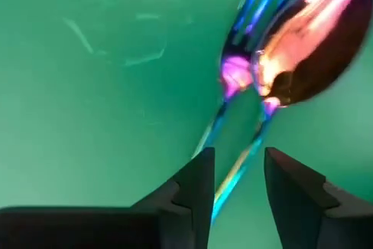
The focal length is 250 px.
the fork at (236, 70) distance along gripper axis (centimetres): 2.6
